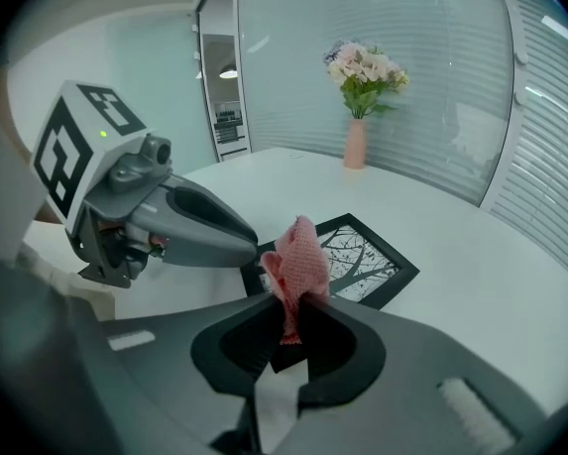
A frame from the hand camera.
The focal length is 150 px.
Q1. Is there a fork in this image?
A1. no

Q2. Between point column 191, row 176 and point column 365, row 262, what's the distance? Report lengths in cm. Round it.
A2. 51 cm or so.

